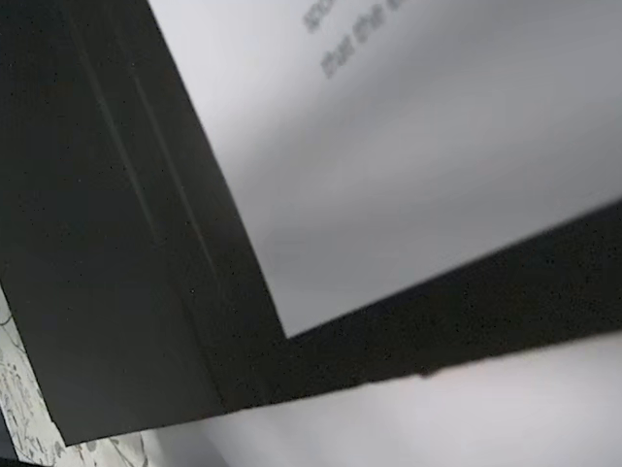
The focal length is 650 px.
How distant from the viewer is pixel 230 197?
0.125 metres

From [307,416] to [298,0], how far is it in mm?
69

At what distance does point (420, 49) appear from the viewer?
0.268 feet

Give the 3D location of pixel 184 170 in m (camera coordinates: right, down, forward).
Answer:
(-0.027, -0.012, 0.136)

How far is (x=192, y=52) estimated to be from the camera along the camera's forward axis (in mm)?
122

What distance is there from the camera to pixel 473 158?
0.079 metres

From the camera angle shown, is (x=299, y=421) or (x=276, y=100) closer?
(x=276, y=100)

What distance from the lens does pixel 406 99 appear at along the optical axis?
0.279ft

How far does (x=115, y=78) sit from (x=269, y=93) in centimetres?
5.9

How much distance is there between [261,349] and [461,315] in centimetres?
5.5

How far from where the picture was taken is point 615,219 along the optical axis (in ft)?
0.222

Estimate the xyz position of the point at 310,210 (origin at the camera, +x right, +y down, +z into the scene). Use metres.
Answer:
(-0.001, -0.003, 0.107)

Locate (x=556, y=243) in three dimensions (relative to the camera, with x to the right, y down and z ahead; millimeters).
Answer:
(26, 1, 74)

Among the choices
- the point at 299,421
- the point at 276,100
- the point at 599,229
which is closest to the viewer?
the point at 599,229

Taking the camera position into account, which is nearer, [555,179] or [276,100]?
[555,179]

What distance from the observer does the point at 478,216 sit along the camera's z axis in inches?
3.18

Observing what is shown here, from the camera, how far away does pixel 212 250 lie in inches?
5.35

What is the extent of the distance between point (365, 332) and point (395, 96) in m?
0.035

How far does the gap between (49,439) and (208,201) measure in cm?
31.8

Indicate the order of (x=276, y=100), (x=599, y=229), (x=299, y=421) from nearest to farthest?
(x=599, y=229)
(x=276, y=100)
(x=299, y=421)

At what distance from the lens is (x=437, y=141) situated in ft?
0.272

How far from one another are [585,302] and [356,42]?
0.136 feet
